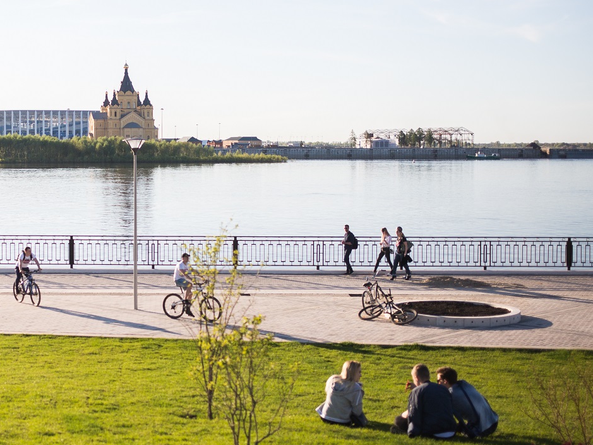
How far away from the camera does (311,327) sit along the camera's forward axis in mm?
15071

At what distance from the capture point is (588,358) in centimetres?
1272

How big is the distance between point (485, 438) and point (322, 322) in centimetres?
710

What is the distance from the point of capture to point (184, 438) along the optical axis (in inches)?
333

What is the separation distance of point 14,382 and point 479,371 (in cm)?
679

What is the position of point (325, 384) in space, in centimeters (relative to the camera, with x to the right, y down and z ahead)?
(41, 231, 1103)

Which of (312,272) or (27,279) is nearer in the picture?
(27,279)

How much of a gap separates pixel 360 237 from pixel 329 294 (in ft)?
22.6

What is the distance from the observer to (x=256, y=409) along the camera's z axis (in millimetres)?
9640

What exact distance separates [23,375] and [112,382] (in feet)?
4.58

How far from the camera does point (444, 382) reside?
9037 millimetres

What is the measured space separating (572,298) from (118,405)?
1279 centimetres

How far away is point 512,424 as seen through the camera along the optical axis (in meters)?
9.28

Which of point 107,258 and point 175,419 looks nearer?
point 175,419

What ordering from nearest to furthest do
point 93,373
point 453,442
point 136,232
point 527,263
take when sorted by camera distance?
1. point 453,442
2. point 93,373
3. point 136,232
4. point 527,263

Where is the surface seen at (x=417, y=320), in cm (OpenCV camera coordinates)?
(243, 198, 1565)

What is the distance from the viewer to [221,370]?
7.99 meters

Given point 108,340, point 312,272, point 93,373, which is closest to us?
point 93,373

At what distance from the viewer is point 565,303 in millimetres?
18106

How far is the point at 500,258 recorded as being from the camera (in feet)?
110

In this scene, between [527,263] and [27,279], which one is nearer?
[27,279]

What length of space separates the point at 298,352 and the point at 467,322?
4.07m

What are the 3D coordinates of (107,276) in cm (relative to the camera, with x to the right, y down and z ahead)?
(-548, 157, 2239)
